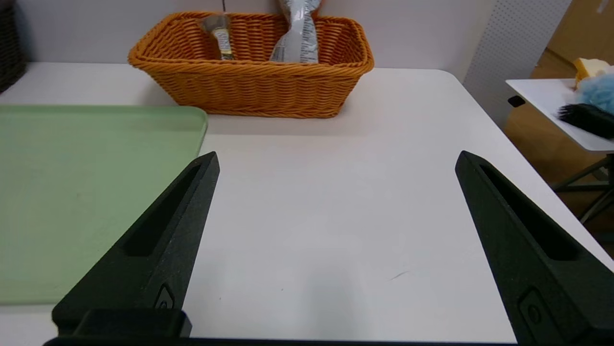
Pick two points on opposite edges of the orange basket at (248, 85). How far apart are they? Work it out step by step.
Physical span ≈ 27.6 cm
Edges: (128, 59), (370, 69)
Apparent span = √((370 - 128)² + (69 - 59)²) = 242 px
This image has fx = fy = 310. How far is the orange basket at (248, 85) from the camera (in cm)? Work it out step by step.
Depth = focal length × physical span / apparent span = 310 × 27.6 / 242 = 35.4 cm
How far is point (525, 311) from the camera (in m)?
0.083
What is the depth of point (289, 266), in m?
0.262
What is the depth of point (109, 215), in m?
0.294
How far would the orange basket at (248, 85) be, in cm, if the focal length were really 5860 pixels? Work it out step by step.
Depth = focal length × physical span / apparent span = 5860 × 27.6 / 242 = 668.3 cm
